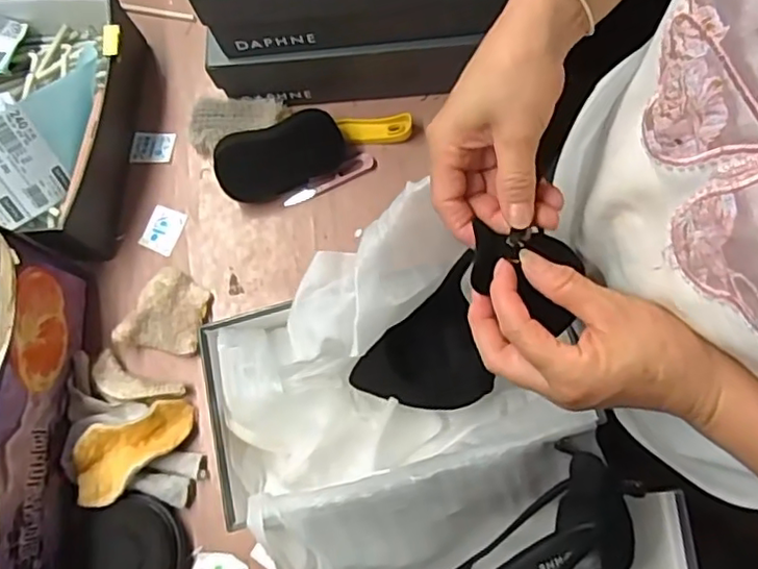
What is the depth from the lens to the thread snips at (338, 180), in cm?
65.9
